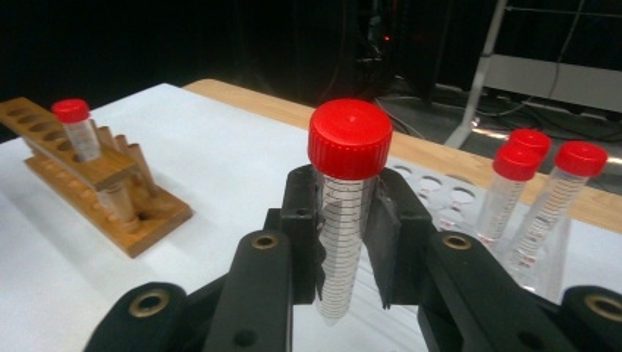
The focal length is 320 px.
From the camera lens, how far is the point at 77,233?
12.09 inches

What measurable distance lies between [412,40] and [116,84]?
1.51m

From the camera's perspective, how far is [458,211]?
22.0 centimetres

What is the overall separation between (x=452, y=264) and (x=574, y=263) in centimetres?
28.3

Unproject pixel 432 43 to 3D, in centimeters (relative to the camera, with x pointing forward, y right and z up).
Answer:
(152.9, 58.6, 63.7)

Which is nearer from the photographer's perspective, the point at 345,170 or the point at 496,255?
the point at 345,170

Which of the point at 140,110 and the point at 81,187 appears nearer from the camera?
the point at 81,187

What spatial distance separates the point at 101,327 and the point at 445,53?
2.24 meters

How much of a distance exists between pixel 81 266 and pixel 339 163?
306 mm

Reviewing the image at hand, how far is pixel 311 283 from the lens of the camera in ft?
0.27

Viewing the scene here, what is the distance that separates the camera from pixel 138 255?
0.933 ft

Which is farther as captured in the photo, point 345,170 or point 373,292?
point 373,292

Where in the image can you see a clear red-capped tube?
(348,213)

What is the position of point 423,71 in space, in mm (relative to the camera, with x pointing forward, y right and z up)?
(1661, 590, 545)

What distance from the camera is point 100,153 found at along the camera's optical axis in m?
0.26

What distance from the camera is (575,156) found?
169 mm

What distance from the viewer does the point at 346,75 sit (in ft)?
5.21

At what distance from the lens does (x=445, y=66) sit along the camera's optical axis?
201.9 cm
